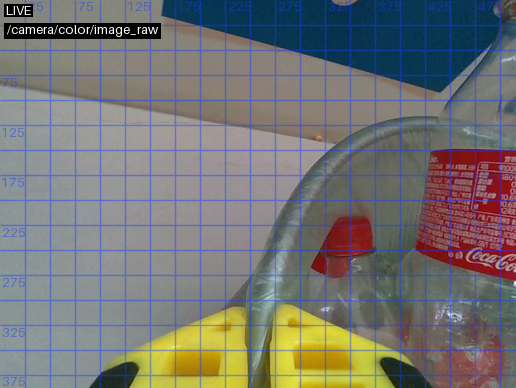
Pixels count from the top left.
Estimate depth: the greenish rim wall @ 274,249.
10.0 centimeters.
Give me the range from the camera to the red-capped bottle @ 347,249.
19.1 centimeters.
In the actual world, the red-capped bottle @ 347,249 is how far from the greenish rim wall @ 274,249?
10.3 centimeters.
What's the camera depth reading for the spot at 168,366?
6.6 centimeters.
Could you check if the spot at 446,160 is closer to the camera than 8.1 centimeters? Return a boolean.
False
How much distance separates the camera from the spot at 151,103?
48.3 centimeters.
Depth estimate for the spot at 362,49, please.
44.4 centimeters.
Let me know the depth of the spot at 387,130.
15.2 centimeters.
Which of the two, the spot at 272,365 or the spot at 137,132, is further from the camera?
The spot at 137,132.
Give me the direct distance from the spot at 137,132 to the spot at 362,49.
31.1 centimeters.
